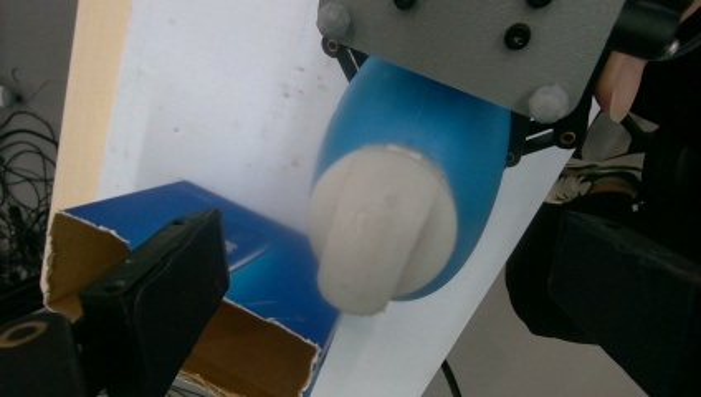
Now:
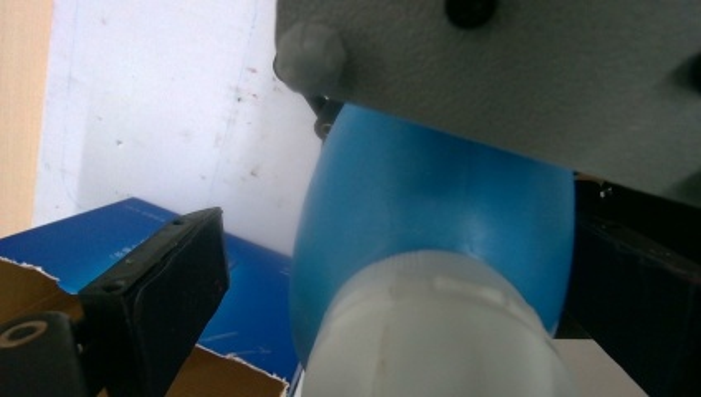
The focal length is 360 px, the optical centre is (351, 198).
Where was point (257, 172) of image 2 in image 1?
[297, 163]
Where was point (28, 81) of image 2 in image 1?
[104, 73]
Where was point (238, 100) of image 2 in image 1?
[286, 95]
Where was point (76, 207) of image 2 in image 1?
[134, 186]
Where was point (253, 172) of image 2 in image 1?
[294, 163]
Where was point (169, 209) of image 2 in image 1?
[215, 192]
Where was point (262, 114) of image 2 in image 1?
[306, 110]
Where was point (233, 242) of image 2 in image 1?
[271, 227]
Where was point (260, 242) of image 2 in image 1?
[296, 228]
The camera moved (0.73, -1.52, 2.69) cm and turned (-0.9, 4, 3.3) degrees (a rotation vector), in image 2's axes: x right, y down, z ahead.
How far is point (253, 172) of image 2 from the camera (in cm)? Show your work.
Same point in image 1: (294, 163)
Lens distortion: small
Corrected for the turn = (294, 163) rotated by (0.9, -4, -3.3) degrees = (266, 161)
Parallax in x = 266 − 253 = 13 px
Pixels from centre = 266 − 351 = -85 px
Depth = (focal length × move right − pixels from centre × move ahead) ÷ parallax = (360 × 0.73 − (-85) × 2.69) ÷ 13 = (262.8 − (-228.65)) ÷ 13 = 491.45 ÷ 13 = 37.8 cm
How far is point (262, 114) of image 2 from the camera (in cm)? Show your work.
Same point in image 1: (306, 110)
Lens distortion: small
Corrected for the turn = (306, 110) rotated by (0.9, -4, -3.3) degrees = (275, 106)
Parallax in x = 275 − 262 = 13 px
Pixels from centre = 275 − 351 = -76 px
Depth = (focal length × move right − pixels from centre × move ahead) ÷ parallax = (360 × 0.73 − (-76) × 2.69) ÷ 13 = (262.8 − (-204.44)) ÷ 13 = 467.24 ÷ 13 = 35.9 cm
